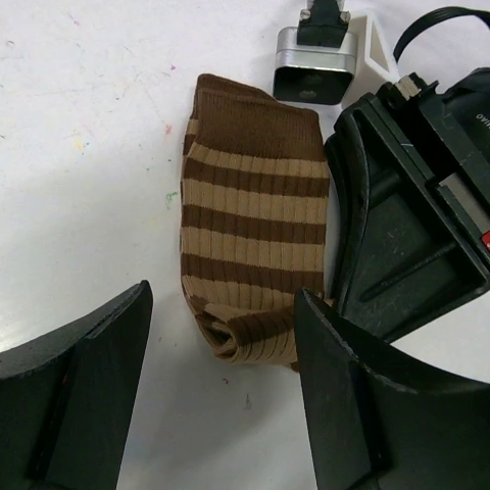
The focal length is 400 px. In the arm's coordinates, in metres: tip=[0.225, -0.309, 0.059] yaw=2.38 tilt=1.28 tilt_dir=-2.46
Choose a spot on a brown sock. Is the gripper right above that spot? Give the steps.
Brown sock: pixel (255, 174)
Where the gripper would land: (190, 315)
Gap right in the image ~ 0.029 m
Gap up in the image ~ 0.077 m
Image right, in the arm's axes = (cos(yaw), sin(yaw)) = (cos(2.38), sin(2.38)) = (-0.724, 0.690)
Image up, in the arm's axes = (-sin(yaw), cos(yaw)) = (-0.690, -0.724)
Move = gap right * image right + gap up * image up = 0.029 * (-0.724, 0.690) + 0.077 * (-0.690, -0.724) = (-0.074, -0.036) m
Target = tip + move = (0.225, -0.309) + (-0.074, -0.036) = (0.151, -0.345) m
Distance to move = sqrt((-0.074)**2 + (-0.036)**2) = 0.082 m
Lined up (within 0.02 m)? 0.082 >= 0.02, so no
